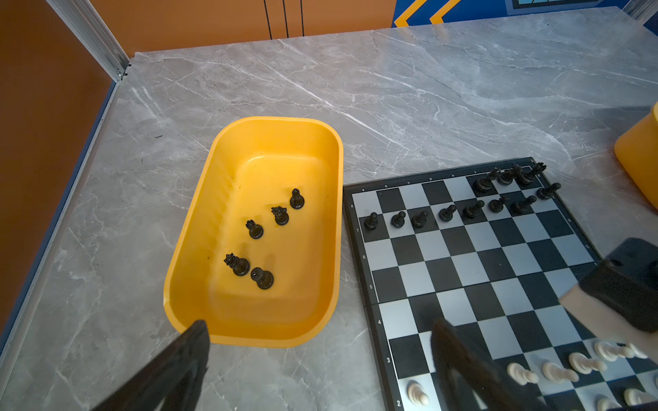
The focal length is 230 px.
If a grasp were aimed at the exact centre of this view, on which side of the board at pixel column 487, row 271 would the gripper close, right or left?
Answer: left
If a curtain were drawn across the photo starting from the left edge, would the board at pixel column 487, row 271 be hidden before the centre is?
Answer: no
